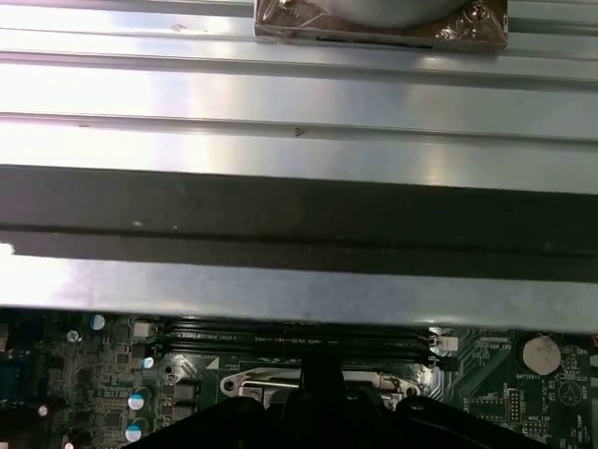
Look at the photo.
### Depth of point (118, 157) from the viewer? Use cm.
22.9 cm from the camera.

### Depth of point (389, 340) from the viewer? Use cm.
19.0 cm from the camera.

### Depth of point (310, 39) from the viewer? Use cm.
23.6 cm from the camera.

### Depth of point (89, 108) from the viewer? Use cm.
23.0 cm from the camera.

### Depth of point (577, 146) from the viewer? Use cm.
23.4 cm from the camera.

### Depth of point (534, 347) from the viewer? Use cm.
18.9 cm from the camera.

